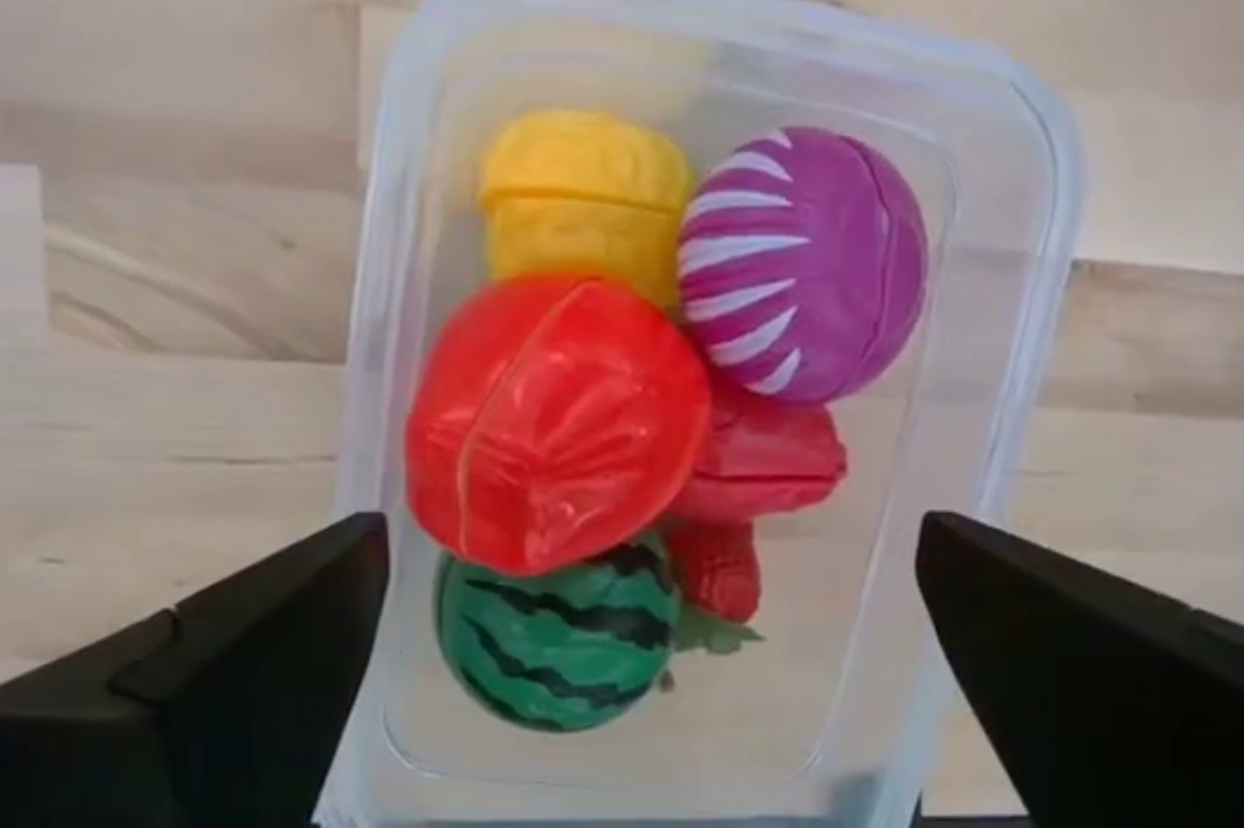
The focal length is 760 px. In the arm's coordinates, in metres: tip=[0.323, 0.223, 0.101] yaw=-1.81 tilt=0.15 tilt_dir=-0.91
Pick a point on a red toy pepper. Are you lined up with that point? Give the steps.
Red toy pepper: at (560, 410)
Going straight down, the gripper lands at: (636, 472)
Offset right in the image ≈ -0.014 m
Offset up in the image ≈ 0.011 m
Image right, in the arm's axes = (cos(yaw), sin(yaw)) = (cos(-1.81), sin(-1.81)) = (-0.237, -0.972)
Image up, in the arm's axes = (-sin(yaw), cos(yaw)) = (0.972, -0.237)
Move = offset right * image right + offset up * image up = -0.014 * (-0.237, -0.972) + 0.011 * (0.972, -0.237) = (0.014, 0.011) m
Target = tip + move = (0.323, 0.223) + (0.014, 0.011) = (0.337, 0.234) m
Length of the move = sqrt(0.014^2 + 0.011^2) = 0.018 m
Lined up (within 0.02 m)? 0.018 < 0.02, so yes
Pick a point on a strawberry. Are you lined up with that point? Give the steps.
Strawberry: at (716, 562)
Going straight down, the gripper lands at: (636, 472)
Offset right in the image ≈ 0.028 m
Offset up in the image ≈ -0.040 m
Image right, in the arm's axes = (cos(yaw), sin(yaw)) = (cos(-1.81), sin(-1.81)) = (-0.237, -0.972)
Image up, in the arm's axes = (-sin(yaw), cos(yaw)) = (0.972, -0.237)
Move = offset right * image right + offset up * image up = 0.028 * (-0.237, -0.972) + (-0.040) * (0.972, -0.237) = (-0.046, -0.018) m
Target = tip + move = (0.323, 0.223) + (-0.046, -0.018) = (0.277, 0.205) m
Length of the move = sqrt((-0.046)^2 + (-0.018)^2) = 0.049 m
Lined up (within 0.02 m)? 0.049 >= 0.02, so no
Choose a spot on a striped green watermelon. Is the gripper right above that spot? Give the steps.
Striped green watermelon: at (555, 639)
Going straight down, the gripper lands at: (636, 472)
Offset right in the image ≈ -0.014 m
Offset up in the image ≈ -0.047 m
Image right, in the arm's axes = (cos(yaw), sin(yaw)) = (cos(-1.81), sin(-1.81)) = (-0.237, -0.972)
Image up, in the arm's axes = (-sin(yaw), cos(yaw)) = (0.972, -0.237)
Move = offset right * image right + offset up * image up = -0.014 * (-0.237, -0.972) + (-0.047) * (0.972, -0.237) = (-0.042, 0.025) m
Target = tip + move = (0.323, 0.223) + (-0.042, 0.025) = (0.281, 0.248) m
Length of the move = sqrt((-0.042)^2 + 0.025^2) = 0.049 m
Lined up (within 0.02 m)? 0.049 >= 0.02, so no
